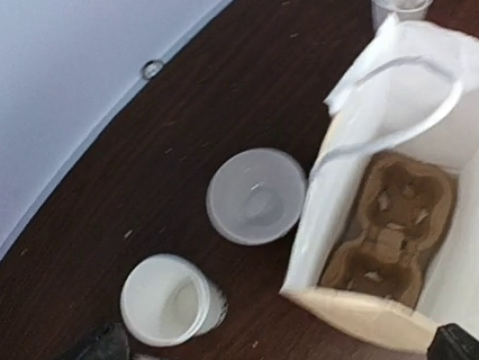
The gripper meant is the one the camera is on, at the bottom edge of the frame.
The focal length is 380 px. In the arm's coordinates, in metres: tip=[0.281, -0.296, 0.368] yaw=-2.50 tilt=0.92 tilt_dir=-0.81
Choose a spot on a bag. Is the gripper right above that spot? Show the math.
Bag: pixel (431, 95)
Spot straight below the gripper: (326, 339)
Gap right in the image ≈ 0.109 m
Gap up in the image ≈ 0.196 m
Image right, in the arm's axes = (cos(yaw), sin(yaw)) = (cos(-2.50), sin(-2.50)) = (-0.801, -0.598)
Image up, in the arm's axes = (-sin(yaw), cos(yaw)) = (0.598, -0.801)
Move = gap right × image right + gap up × image up = 0.109 × (-0.801, -0.598) + 0.196 × (0.598, -0.801) = (0.030, -0.222) m
Target = tip + move = (0.281, -0.296) + (0.030, -0.222) = (0.311, -0.518) m
Length of the move = √(0.030² + (-0.222)²) = 0.224 m
Lined up (within 0.02 m)? 0.224 ≥ 0.02, so no
